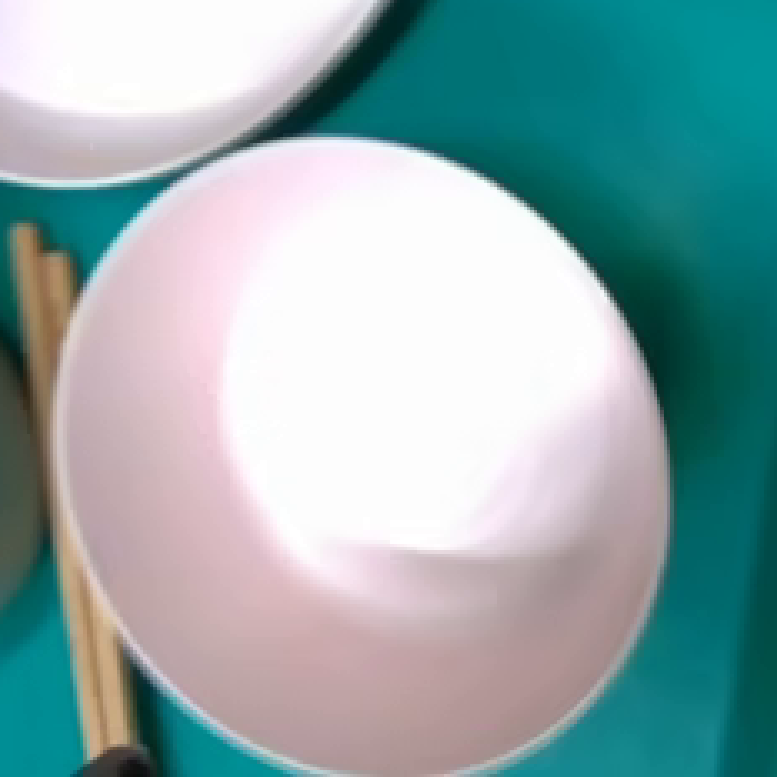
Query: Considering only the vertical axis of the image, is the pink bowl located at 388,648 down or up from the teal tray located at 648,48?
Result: down
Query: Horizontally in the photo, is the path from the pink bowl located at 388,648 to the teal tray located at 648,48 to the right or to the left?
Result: right
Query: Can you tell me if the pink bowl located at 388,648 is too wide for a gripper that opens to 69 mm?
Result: yes
